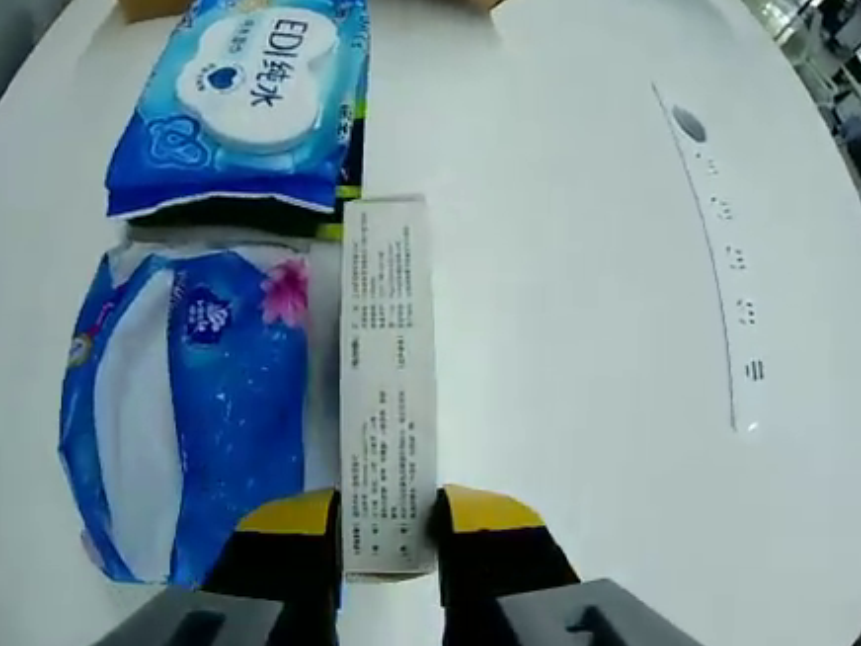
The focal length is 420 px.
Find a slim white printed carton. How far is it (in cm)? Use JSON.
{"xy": [388, 380], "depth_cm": 11.3}
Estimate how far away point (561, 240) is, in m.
0.211
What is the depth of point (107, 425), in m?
0.105
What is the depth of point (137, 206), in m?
0.140
